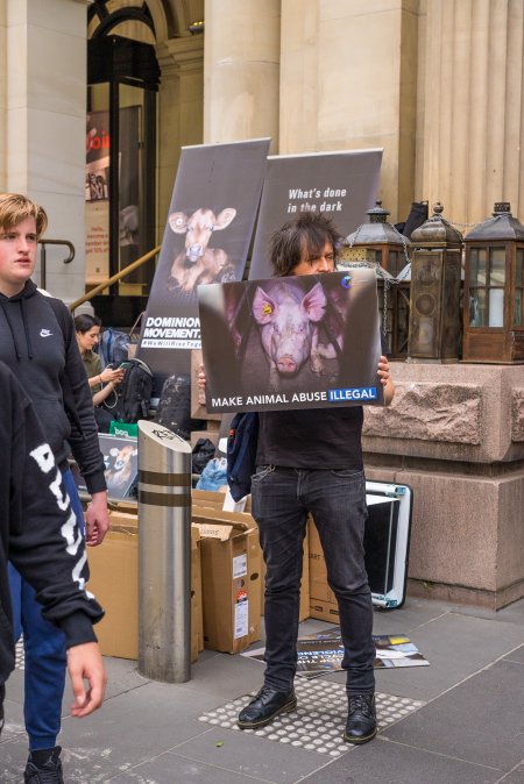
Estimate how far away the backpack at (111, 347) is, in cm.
1058.6
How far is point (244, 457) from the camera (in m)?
4.64
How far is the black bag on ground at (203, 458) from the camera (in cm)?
792.2
